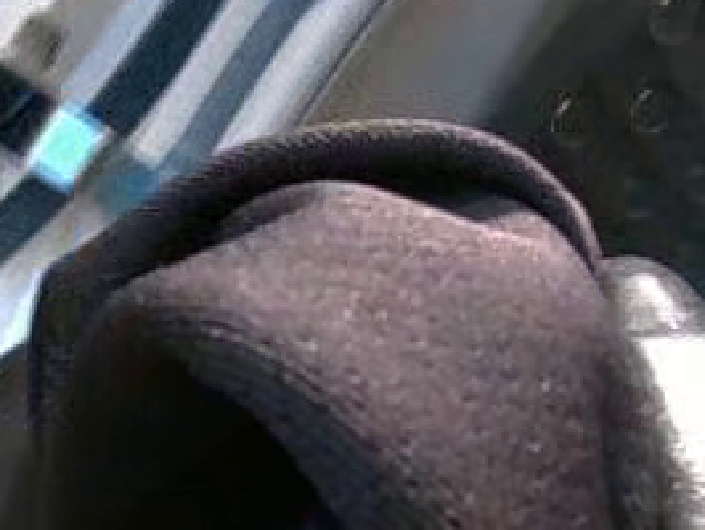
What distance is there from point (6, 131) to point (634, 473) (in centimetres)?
20.1

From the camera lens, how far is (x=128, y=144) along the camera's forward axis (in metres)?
0.245

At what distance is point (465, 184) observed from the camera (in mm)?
73

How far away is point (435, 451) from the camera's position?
0.055 m

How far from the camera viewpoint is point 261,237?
0.065m

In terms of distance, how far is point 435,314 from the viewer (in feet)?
0.197

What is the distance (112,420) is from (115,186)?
0.182 metres

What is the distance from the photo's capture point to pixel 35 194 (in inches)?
9.53

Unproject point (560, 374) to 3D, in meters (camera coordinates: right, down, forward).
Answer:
(0.012, 0.006, 0.061)

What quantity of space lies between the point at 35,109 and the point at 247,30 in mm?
49

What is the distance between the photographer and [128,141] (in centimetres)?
24.5

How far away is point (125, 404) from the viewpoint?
0.066 m

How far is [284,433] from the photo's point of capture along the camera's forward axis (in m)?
0.057

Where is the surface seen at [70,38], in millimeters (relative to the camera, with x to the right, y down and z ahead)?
(-60, -47, 237)

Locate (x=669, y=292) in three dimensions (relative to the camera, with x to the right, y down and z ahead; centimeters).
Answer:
(2.2, 0.2, 7.3)
